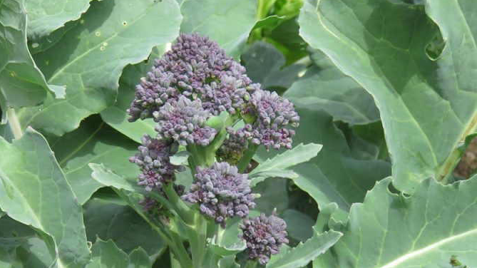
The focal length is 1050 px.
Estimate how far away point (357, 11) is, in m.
0.70
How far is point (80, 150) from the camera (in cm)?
73.8
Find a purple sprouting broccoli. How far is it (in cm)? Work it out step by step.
Location: (221, 192)
Edges: (193, 181), (254, 206)
Span in the image = sqrt((254 - 193)**2 + (206 - 181)**2) = 66 px
Real span ~ 3.6 cm
Depth = focal length * real span / span in the image = 1050 * 3.6 / 66 = 57.3 cm
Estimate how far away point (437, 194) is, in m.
0.66
